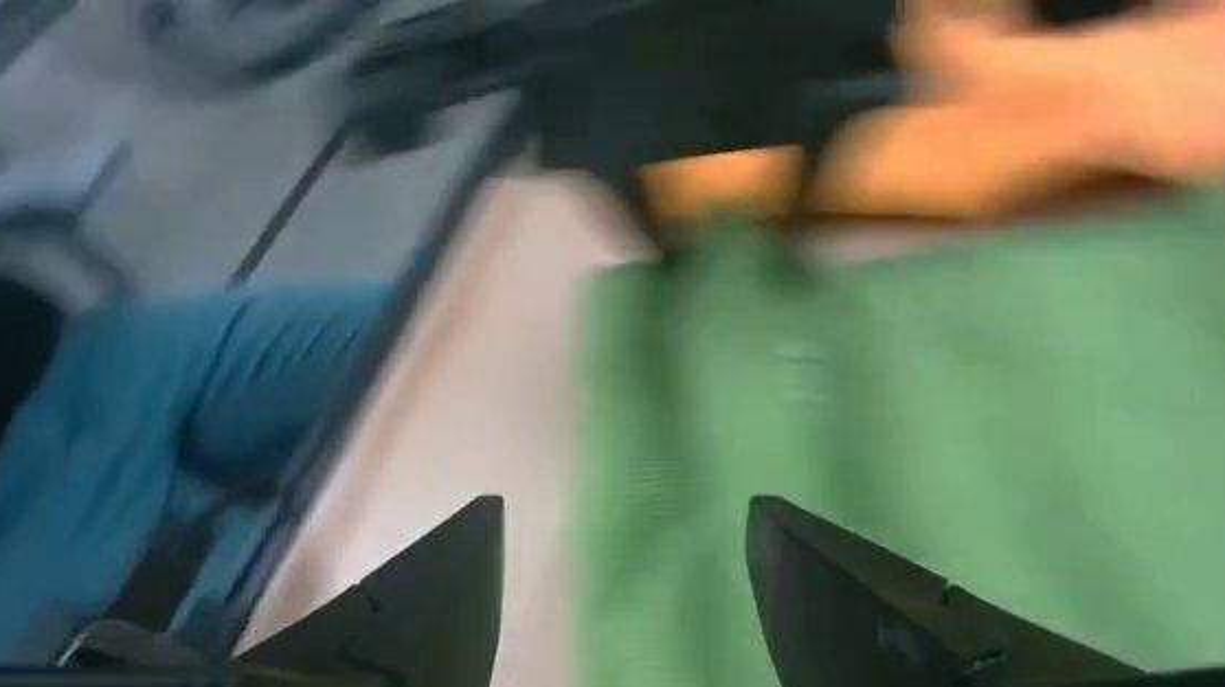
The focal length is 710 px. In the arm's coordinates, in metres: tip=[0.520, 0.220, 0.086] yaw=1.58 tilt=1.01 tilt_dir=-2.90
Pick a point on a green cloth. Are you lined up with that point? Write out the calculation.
Green cloth: at (986, 393)
Where the gripper would land if lowered vertically: (722, 664)
Gap right in the picture ≈ 0.080 m
Gap up in the picture ≈ 0.063 m
Picture right, in the arm's axes = (cos(yaw), sin(yaw)) = (cos(1.58), sin(1.58)) = (-0.009, 1.000)
Picture up, in the arm's axes = (-sin(yaw), cos(yaw)) = (-1.000, -0.009)
Move = gap right · picture right + gap up · picture up = 0.080 · (-0.009, 1.000) + 0.063 · (-1.000, -0.009) = (-0.064, 0.079) m
Target = tip + move = (0.520, 0.220) + (-0.064, 0.079) = (0.456, 0.299) m
Distance to move = √((-0.064)² + 0.079²) = 0.102 m
Lined up (within 0.02 m)? 0.102 ≥ 0.02, so no
